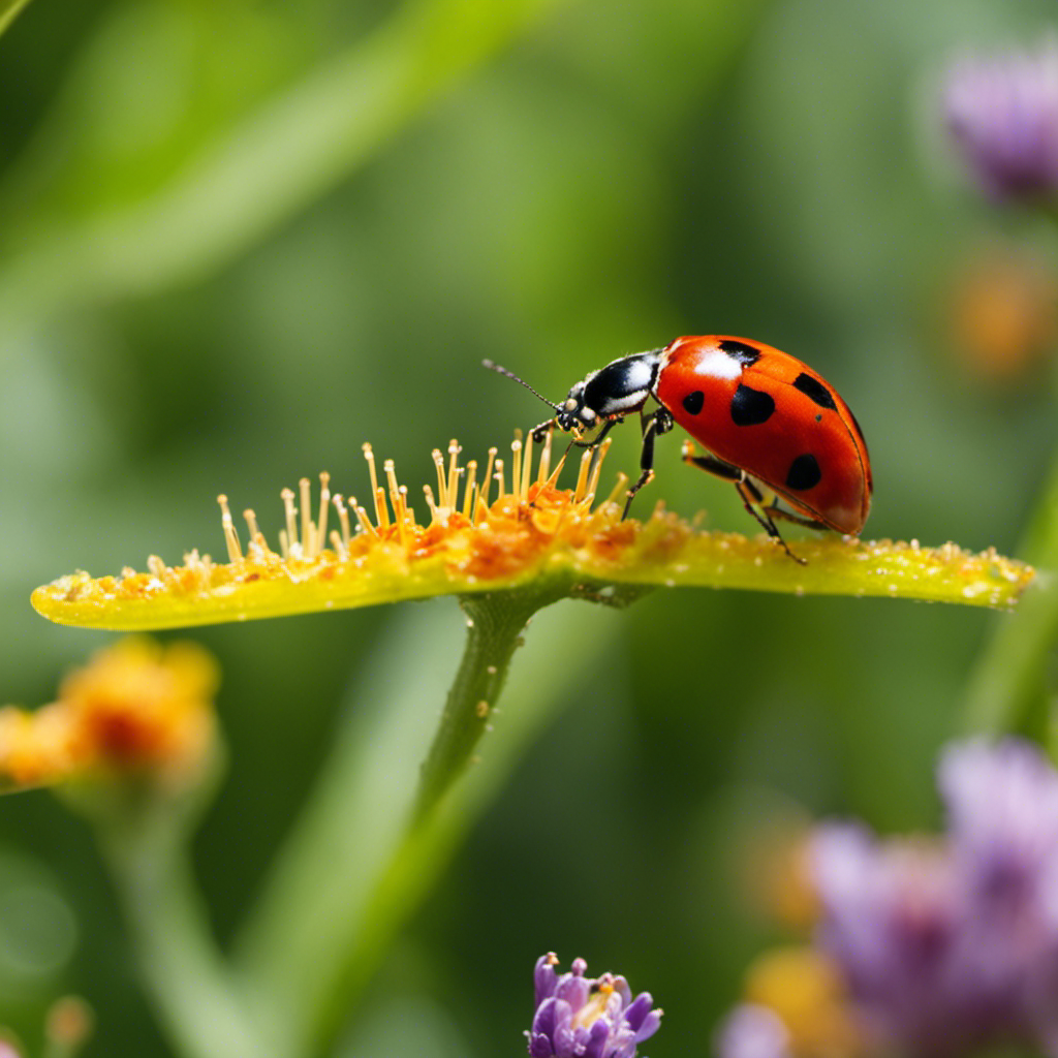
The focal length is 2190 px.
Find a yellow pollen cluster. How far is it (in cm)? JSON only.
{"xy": [492, 553], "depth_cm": 4.9}
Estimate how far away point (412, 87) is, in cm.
7.2
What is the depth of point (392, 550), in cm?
4.9
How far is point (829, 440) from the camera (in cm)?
6.2
